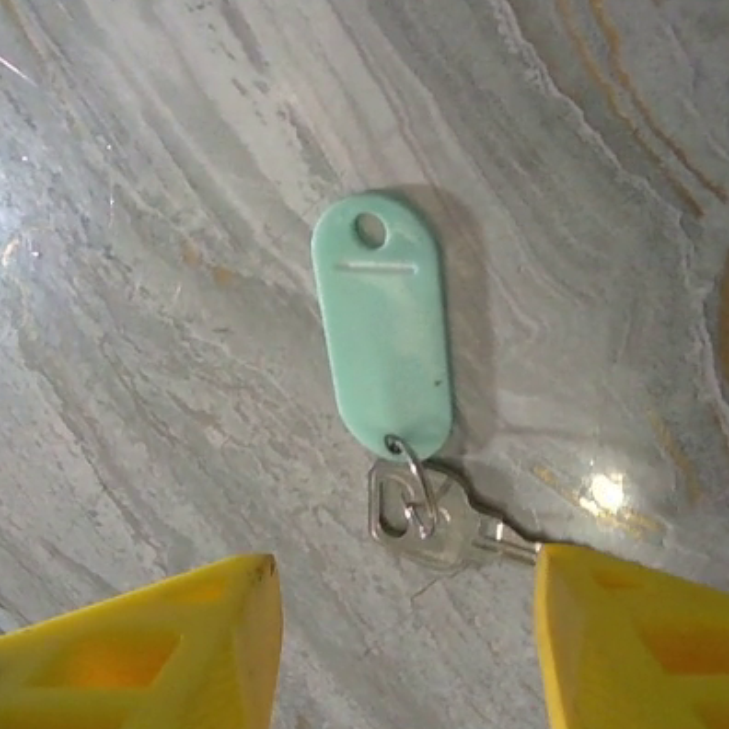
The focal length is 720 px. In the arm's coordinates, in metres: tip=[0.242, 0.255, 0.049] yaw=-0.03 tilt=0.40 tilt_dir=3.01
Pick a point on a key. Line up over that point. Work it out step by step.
Key: at (468, 536)
Where the gripper would land: (486, 442)
Error right in the picture ≈ -0.002 m
Error up in the picture ≈ -0.020 m
Picture right, in the arm's axes = (cos(yaw), sin(yaw)) = (cos(-0.03), sin(-0.03)) = (1.000, -0.030)
Picture up, in the arm's axes = (-sin(yaw), cos(yaw)) = (0.030, 1.000)
Move = error right × picture right + error up × picture up = -0.002 × (1.000, -0.030) + (-0.020) × (0.030, 1.000) = (-0.003, -0.020) m
Target = tip + move = (0.242, 0.255) + (-0.003, -0.020) = (0.239, 0.235) m
Distance to move = √((-0.003)² + (-0.020)²) = 0.02022 m
Lined up already (within 0.02 m)? 0.02022 ≥ 0.02, so no
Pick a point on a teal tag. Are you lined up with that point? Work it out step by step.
Teal tag: at (374, 251)
Where the gripper would land: (486, 442)
Error right in the picture ≈ -0.018 m
Error up in the picture ≈ 0.033 m
Picture right, in the arm's axes = (cos(yaw), sin(yaw)) = (cos(-0.03), sin(-0.03)) = (1.000, -0.030)
Picture up, in the arm's axes = (-sin(yaw), cos(yaw)) = (0.030, 1.000)
Move = error right × picture right + error up × picture up = -0.018 × (1.000, -0.030) + 0.033 × (0.030, 1.000) = (-0.017, 0.034) m
Target = tip + move = (0.242, 0.255) + (-0.017, 0.034) = (0.225, 0.289) m
Distance to move = √((-0.017)² + 0.034²) = 0.038 m
Lined up (within 0.02 m)? 0.038 ≥ 0.02, so no
